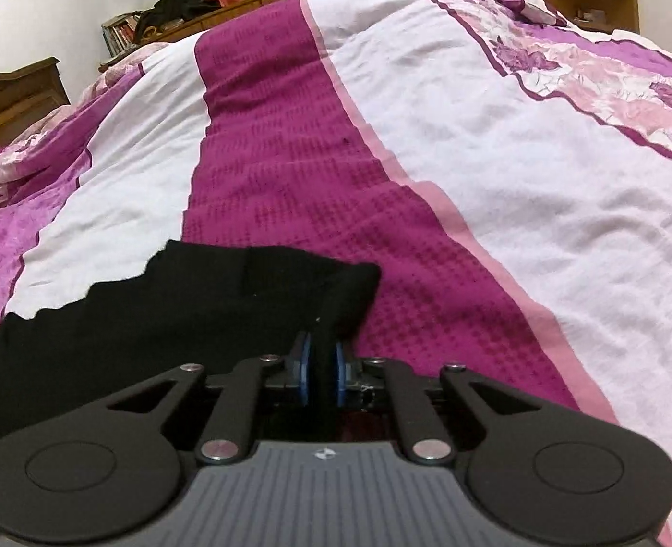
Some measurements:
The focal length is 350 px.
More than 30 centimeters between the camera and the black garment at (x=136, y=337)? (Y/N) N
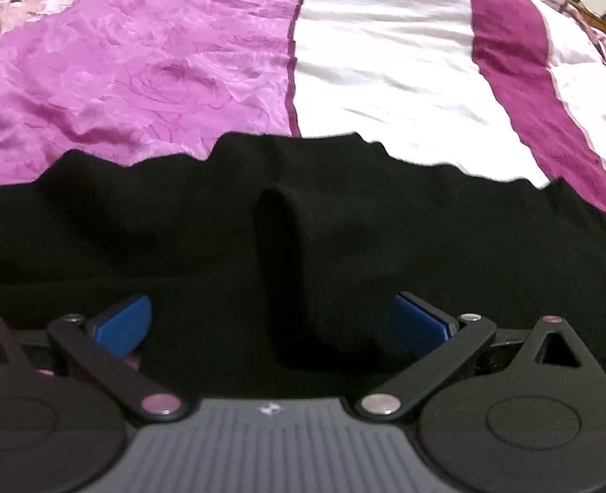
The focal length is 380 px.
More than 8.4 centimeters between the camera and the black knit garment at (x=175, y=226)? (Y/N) Y
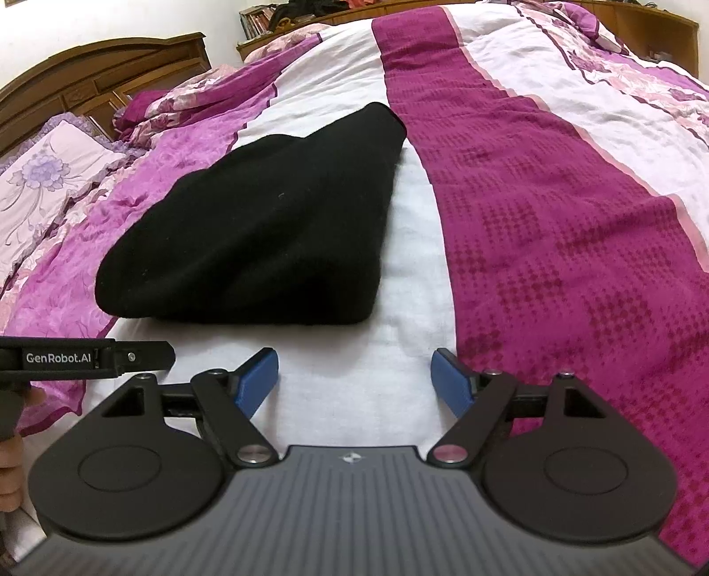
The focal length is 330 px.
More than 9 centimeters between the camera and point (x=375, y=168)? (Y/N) Y
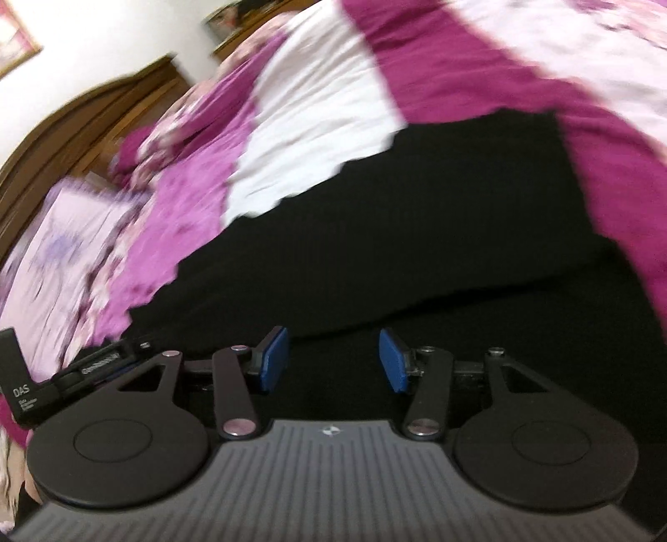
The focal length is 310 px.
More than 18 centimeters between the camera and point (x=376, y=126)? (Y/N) Y
